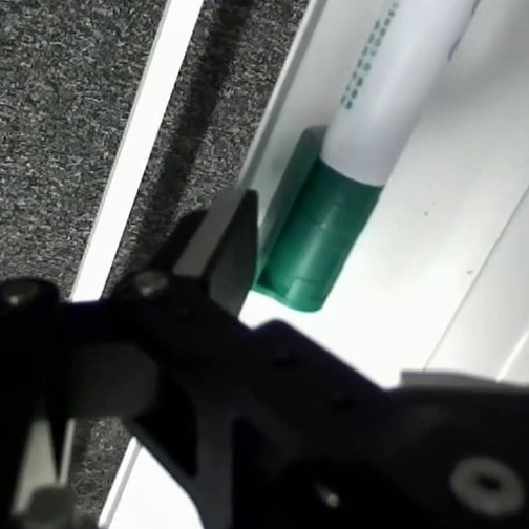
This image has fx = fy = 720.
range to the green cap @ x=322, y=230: 157 millimeters
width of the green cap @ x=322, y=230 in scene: 16 millimeters
